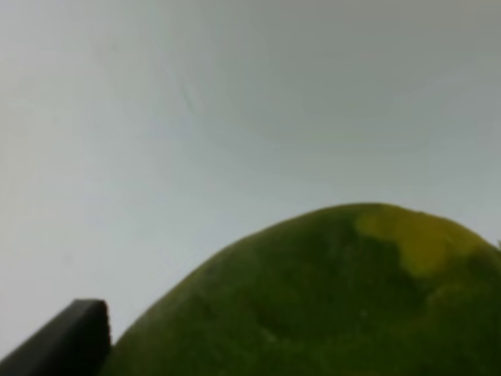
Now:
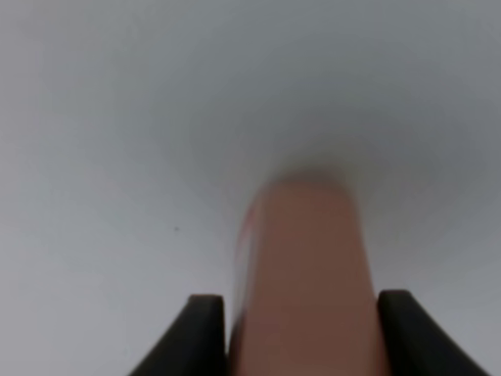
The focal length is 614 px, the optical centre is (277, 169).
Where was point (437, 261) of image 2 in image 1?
out of view
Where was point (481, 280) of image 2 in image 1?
out of view
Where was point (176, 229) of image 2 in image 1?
out of view
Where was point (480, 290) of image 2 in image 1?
out of view
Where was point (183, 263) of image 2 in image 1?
out of view
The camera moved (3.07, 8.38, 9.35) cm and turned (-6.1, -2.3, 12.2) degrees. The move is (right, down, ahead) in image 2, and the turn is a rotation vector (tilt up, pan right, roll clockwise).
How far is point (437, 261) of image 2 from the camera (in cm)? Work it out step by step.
In image 1: out of view, so can't triangulate
Depth by eye ≈ 16.8 cm
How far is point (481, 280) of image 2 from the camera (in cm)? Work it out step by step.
In image 1: out of view, so can't triangulate
Depth by eye ≈ 17.0 cm
